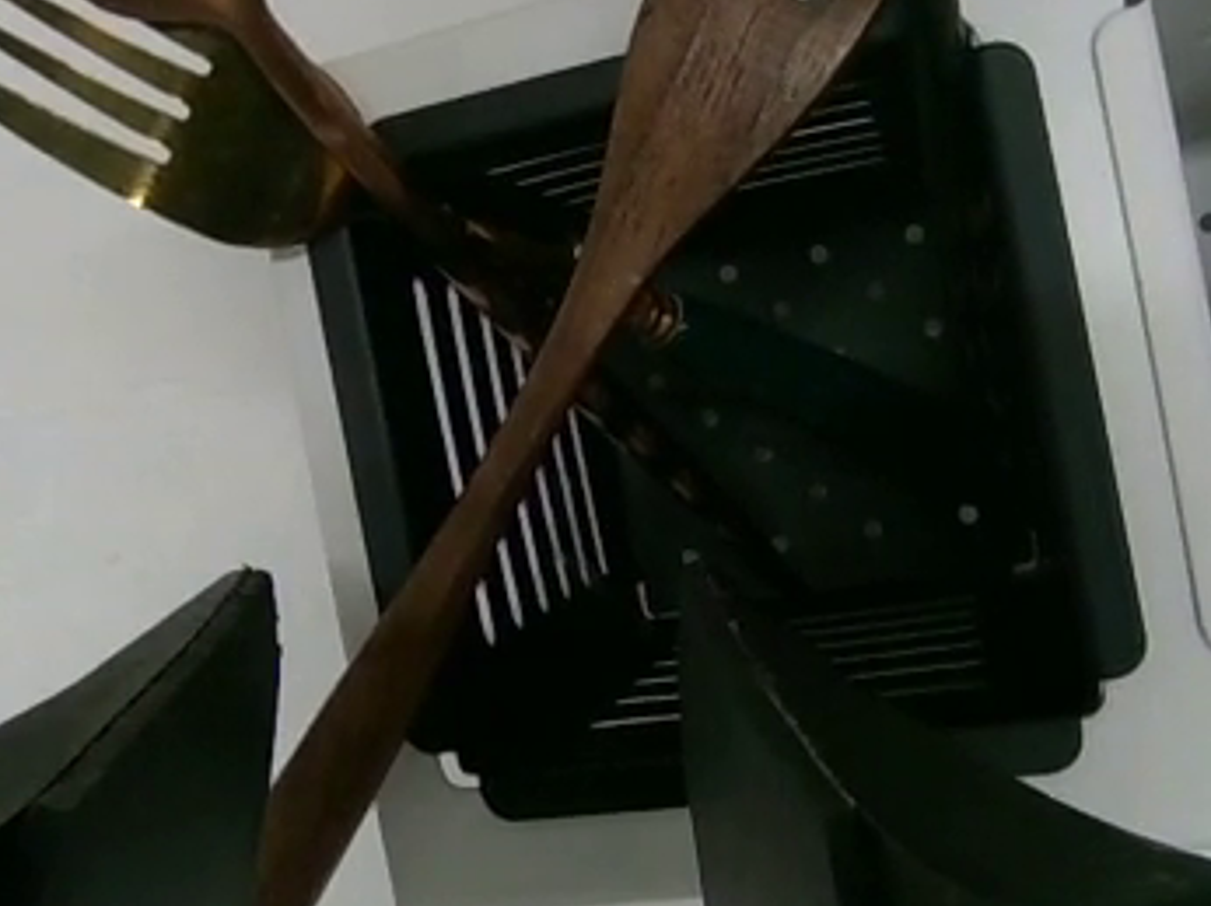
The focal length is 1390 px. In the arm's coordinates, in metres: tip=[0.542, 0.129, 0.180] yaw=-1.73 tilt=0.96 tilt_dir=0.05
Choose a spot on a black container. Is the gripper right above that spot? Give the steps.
Black container: pixel (568, 718)
Going straight down, the gripper lands at: (516, 584)
Error right in the picture ≈ 0.000 m
Error up in the picture ≈ -0.018 m
Picture right, in the arm's axes = (cos(yaw), sin(yaw)) = (cos(-1.73), sin(-1.73)) = (-0.159, -0.987)
Picture up, in the arm's axes = (-sin(yaw), cos(yaw)) = (0.987, -0.159)
Move = error right * picture right + error up * picture up = 0.000 * (-0.159, -0.987) + (-0.018) * (0.987, -0.159) = (-0.018, 0.003) m
New position = tip + move = (0.542, 0.129) + (-0.018, 0.003) = (0.524, 0.132) m
Length of the move = sqrt((-0.018)^2 + 0.003^2) = 0.018 m
Lined up (within 0.02 m)? 0.018 < 0.02, so yes
